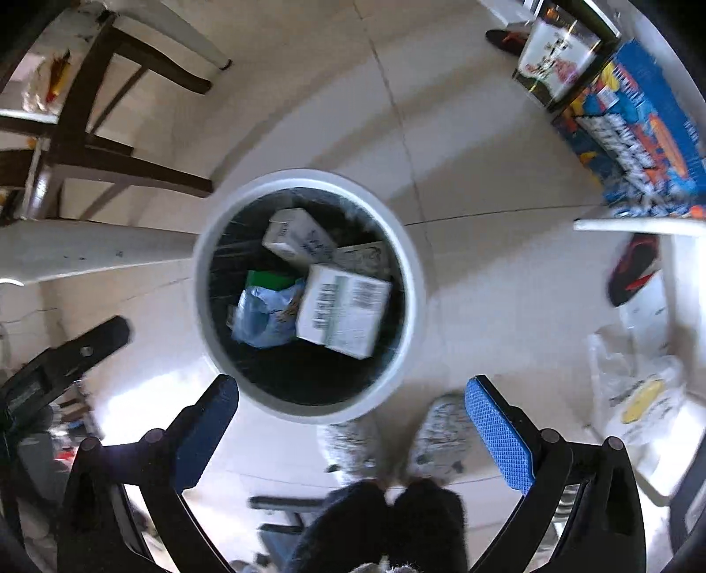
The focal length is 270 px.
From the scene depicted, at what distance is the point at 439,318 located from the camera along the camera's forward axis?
458 millimetres

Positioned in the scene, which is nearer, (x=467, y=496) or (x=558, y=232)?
(x=558, y=232)

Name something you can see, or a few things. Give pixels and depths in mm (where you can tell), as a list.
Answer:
- white carton [344,309]: 229 mm
- blue snack bag [264,315]

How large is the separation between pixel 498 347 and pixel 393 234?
1.194ft

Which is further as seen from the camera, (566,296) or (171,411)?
(171,411)

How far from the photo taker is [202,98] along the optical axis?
50.8 centimetres

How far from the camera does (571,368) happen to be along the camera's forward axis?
0.40 meters

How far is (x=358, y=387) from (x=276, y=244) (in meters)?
0.16

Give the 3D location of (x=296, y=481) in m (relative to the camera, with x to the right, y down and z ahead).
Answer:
(-0.135, 0.471, 0.581)

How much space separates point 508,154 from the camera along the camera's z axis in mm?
384

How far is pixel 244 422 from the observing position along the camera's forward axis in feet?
1.93

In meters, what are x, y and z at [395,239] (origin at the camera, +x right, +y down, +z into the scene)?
(0.036, -0.045, 0.203)

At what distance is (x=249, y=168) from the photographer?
50.2cm

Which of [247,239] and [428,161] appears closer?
[247,239]

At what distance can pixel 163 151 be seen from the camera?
556mm

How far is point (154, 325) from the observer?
0.63 metres

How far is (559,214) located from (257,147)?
619 millimetres

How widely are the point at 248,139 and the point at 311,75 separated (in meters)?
0.20
